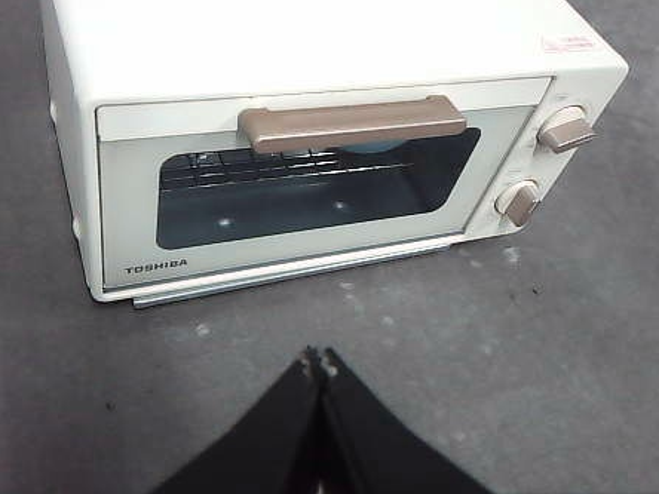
Roughly how long would you say the long bar handle is? A rough figure will do. Say it as you would aloud. fourteen centimetres
Checking: how far is the long bar handle from my camera right now? A rough figure will do. Say it as you would aloud. thirty-eight centimetres
